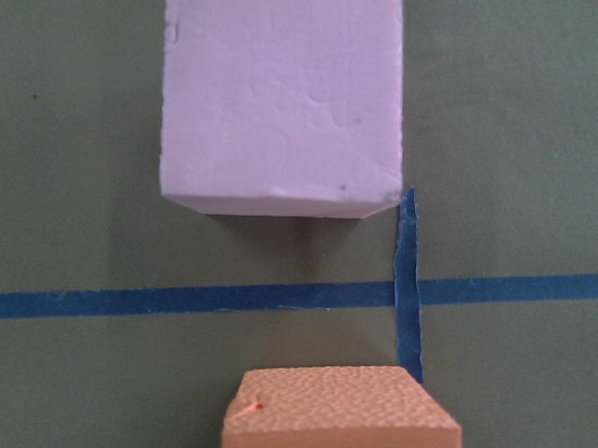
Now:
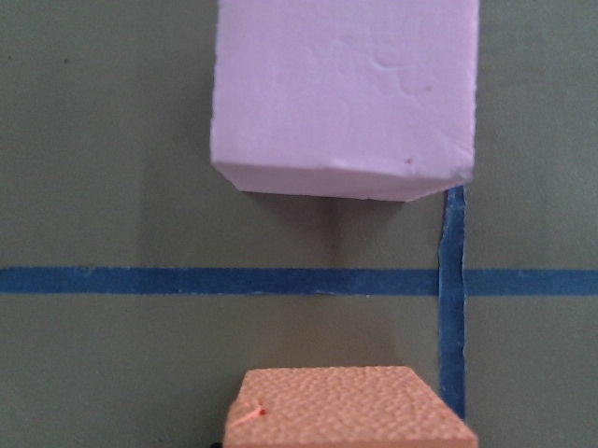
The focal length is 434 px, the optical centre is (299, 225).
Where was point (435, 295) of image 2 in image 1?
[392, 305]
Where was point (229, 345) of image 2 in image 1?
[197, 361]
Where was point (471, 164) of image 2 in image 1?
[400, 188]
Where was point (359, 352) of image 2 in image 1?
[321, 362]
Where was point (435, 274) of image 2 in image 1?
[391, 286]
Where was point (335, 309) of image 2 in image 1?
[298, 322]
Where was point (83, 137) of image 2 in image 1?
[53, 168]
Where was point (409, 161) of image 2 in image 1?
[343, 188]
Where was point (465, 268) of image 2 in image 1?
[419, 279]
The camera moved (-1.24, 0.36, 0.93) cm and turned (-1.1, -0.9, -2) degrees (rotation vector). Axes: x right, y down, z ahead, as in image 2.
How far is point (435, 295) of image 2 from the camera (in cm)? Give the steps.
In image 1: (392, 305)
Lens distortion: small
Without the rotation = (392, 305) rotated by (1.1, 0.9, 2) degrees = (396, 300)
Shift in x = 396 - 435 = -39 px
Pixels from centre = 396 - 299 = 97 px
Depth = (focal length * move right - pixels from centre * move ahead) / shift = (434 * (-1.24) - 97 * 0.93) / (-39) = (-538.16 - 90.21) / (-39) = -628.37 / (-39) = 16.1 cm
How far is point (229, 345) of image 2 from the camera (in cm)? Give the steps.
In image 1: (197, 361)
Lens distortion: small
Without the rotation = (197, 361) rotated by (1.1, 0.9, 2) degrees = (200, 348)
Shift in x = 200 - 229 = -29 px
Pixels from centre = 200 - 299 = -99 px
Depth = (focal length * move right - pixels from centre * move ahead) / shift = (434 * (-1.24) - (-99) * 0.93) / (-29) = (-538.16 - (-92.07)) / (-29) = -446.09 / (-29) = 15.4 cm
